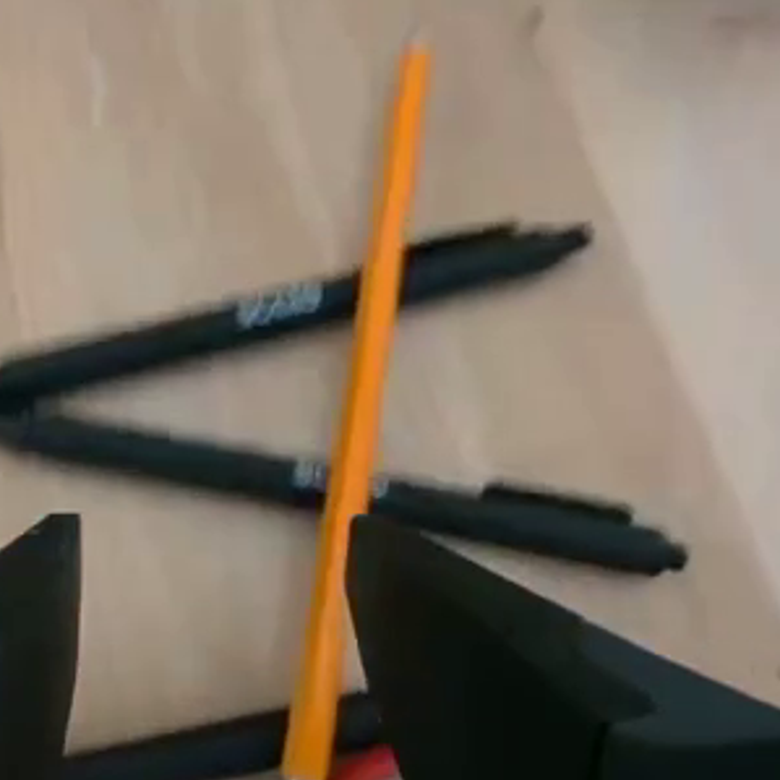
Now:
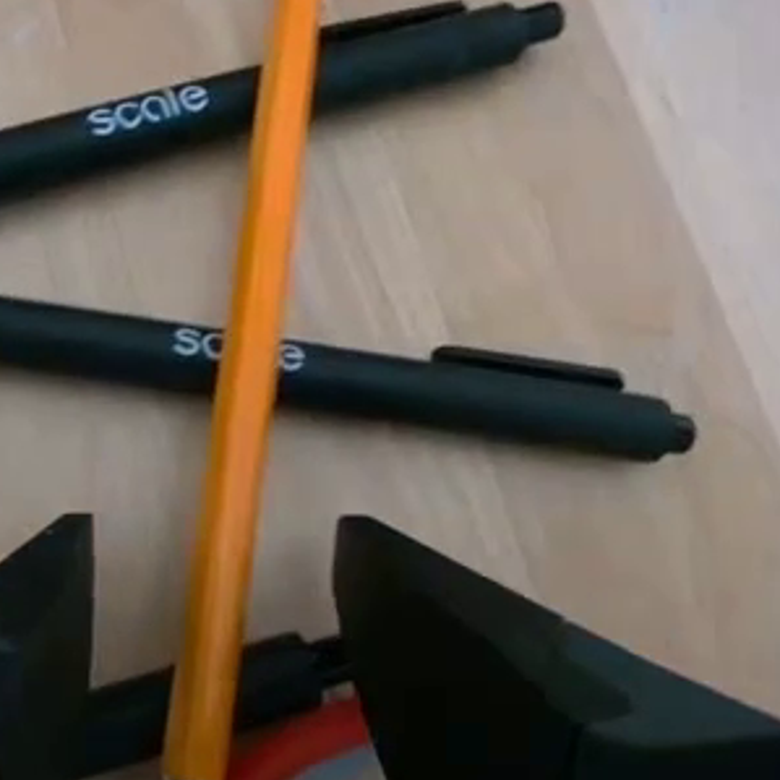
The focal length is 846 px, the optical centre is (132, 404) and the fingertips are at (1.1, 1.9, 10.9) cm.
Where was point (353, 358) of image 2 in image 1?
[426, 489]
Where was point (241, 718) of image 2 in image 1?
[337, 744]
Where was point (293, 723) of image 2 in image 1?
[361, 757]
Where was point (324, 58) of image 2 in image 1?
[408, 267]
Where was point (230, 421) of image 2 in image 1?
[334, 529]
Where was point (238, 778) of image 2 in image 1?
out of view
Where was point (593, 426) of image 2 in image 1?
[608, 548]
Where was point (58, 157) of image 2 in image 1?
[216, 334]
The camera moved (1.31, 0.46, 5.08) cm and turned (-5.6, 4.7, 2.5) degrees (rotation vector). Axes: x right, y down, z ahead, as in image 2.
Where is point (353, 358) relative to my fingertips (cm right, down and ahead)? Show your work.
In image 1: (426, 489)
Lens distortion: small
Without the rotation = (426, 489) rotated by (5.6, -4.7, -2.5) degrees = (351, 394)
Parallax in y = 394 - 358 = 36 px
Pixels from centre = 394 - 404 = -10 px
Depth = (focal length * move down - pixels from centre * move ahead) / parallax = (846 * 0.46 - (-10) * 5.08) / 36 = (389.16 - (-50.8)) / 36 = 439.96 / 36 = 12.2 cm
Right of the camera = (x - centre x) * depth / focal length = (353 - 132) * 12.2 / 846 = 3.2 cm
Down from the camera = (y - centre y) * depth / focal length = (358 - 404) * 12.2 / 846 = -0.7 cm
From the fingertips = (right, down, depth) - fingertips = (3.2, -0.7, 12.2) - (1.1, 1.9, 10.9) = (2.1, -2.6, 1.3) cm
Between the fingers? no
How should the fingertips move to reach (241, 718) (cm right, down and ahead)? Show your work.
In image 1: (337, 744)
Lens distortion: small
Without the rotation = (337, 744) rotated by (5.6, -4.7, -2.5) degrees = (271, 639)
Parallax in y = 639 - 718 = -79 px
Pixels from centre = 639 - 404 = 235 px
Depth = (focal length * move down - pixels from centre * move ahead) / parallax = (846 * 0.46 - 235 * 5.08) / (-79) = (389.16 - 1193.8) / (-79) = -804.64 / (-79) = 10.2 cm
Right of the camera = (x - centre x) * depth / focal length = (241 - 132) * 10.2 / 846 = 1.3 cm
Down from the camera = (y - centre y) * depth / focal length = (718 - 404) * 10.2 / 846 = 3.8 cm
From the fingertips = (right, down, depth) - fingertips = (1.3, 3.8, 10.2) - (1.1, 1.9, 10.9) = (0.2, 1.9, -0.7) cm
Between the fingers? maybe
